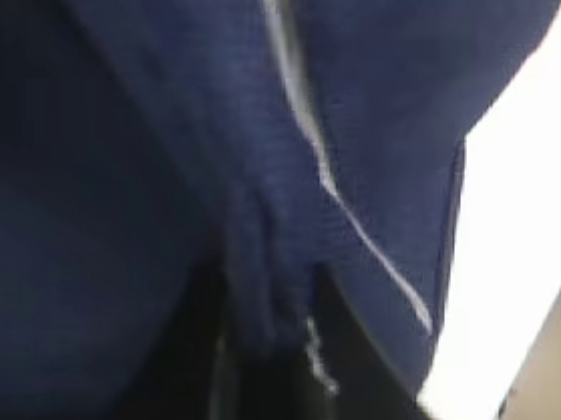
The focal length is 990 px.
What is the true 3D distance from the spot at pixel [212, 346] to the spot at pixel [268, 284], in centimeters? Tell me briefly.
The spot at pixel [212, 346] and the spot at pixel [268, 284] are 1.3 cm apart.
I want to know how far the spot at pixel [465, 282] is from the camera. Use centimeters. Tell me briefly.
Relative to the camera, the spot at pixel [465, 282] sits at a depth of 35.9 cm.
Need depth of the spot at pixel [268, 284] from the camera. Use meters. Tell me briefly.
Relative to the camera, the spot at pixel [268, 284] sits at a depth of 0.108 m.
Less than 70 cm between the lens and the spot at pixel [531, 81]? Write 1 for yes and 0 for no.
1
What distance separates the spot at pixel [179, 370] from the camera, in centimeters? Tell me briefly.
In this image, the depth of the spot at pixel [179, 370] is roughly 9.3 cm.
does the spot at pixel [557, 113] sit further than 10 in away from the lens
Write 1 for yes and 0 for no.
1
